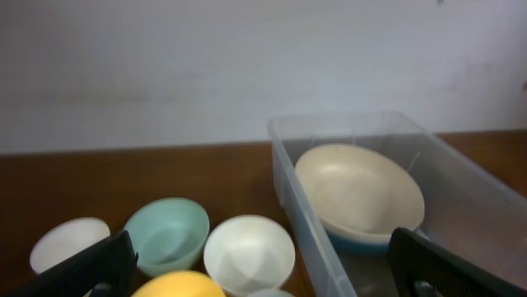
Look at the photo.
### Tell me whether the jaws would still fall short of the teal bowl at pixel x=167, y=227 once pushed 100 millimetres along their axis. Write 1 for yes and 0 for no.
1

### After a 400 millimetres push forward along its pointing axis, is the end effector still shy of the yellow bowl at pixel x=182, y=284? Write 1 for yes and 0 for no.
0

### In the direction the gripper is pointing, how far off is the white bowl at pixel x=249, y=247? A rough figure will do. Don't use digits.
two hundred thirty-two millimetres

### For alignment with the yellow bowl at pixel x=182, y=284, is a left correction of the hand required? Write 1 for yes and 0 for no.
1

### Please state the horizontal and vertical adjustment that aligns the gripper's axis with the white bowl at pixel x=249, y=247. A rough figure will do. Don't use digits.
twenty-two millimetres to the left, two hundred forty-three millimetres down

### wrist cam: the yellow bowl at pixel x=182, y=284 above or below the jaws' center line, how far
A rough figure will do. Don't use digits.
two hundred nineteen millimetres down

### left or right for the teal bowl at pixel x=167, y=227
left

